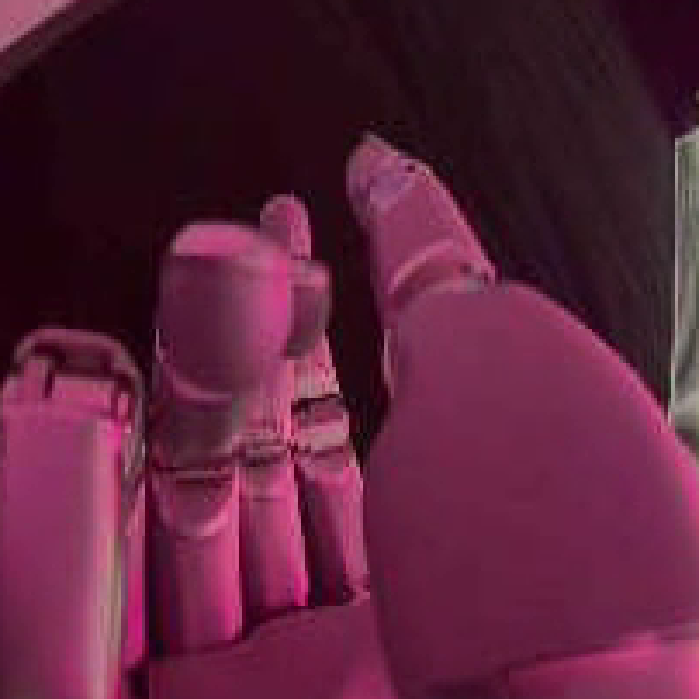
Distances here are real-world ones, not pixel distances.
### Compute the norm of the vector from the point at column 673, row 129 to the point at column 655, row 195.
approximately 75.3 cm

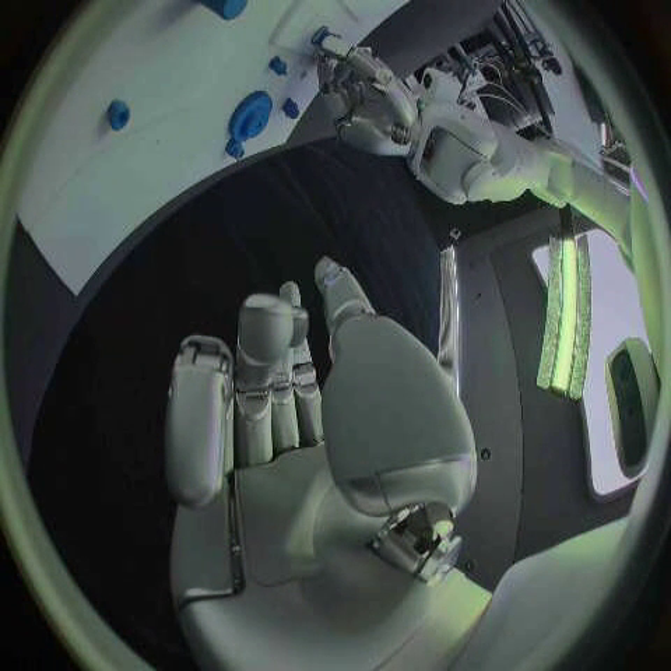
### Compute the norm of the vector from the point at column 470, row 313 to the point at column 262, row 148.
approximately 217.2 cm

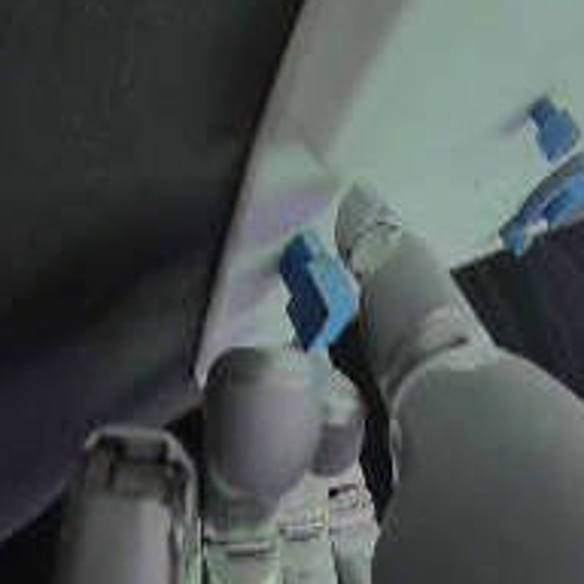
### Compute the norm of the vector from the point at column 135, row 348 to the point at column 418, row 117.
approximately 10.3 cm

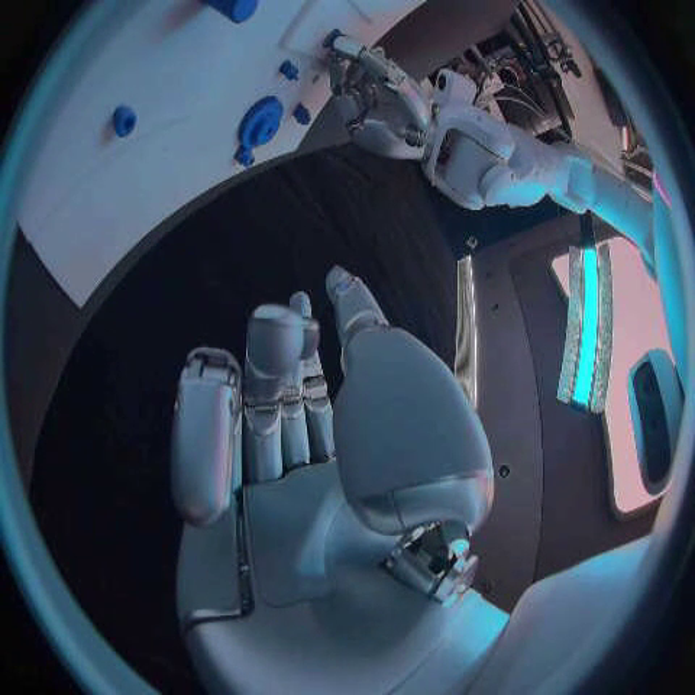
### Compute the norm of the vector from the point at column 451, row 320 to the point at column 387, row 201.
approximately 119.2 cm

